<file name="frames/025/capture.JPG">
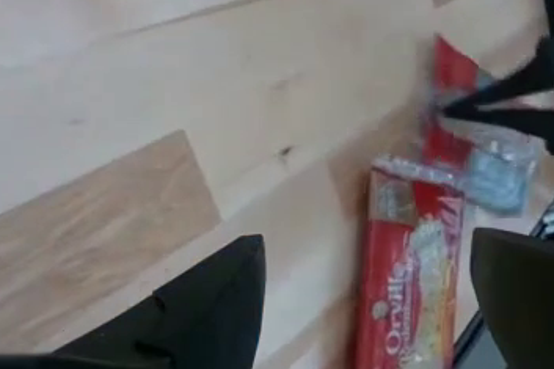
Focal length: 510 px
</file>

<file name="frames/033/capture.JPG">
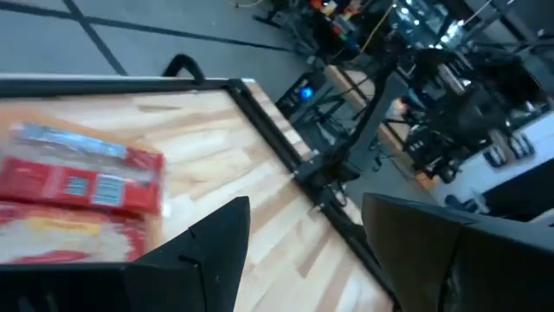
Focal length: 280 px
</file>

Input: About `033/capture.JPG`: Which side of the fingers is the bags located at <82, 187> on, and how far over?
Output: 0.248 meters left
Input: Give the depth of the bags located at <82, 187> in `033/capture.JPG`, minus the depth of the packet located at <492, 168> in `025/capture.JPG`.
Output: -0.059 meters
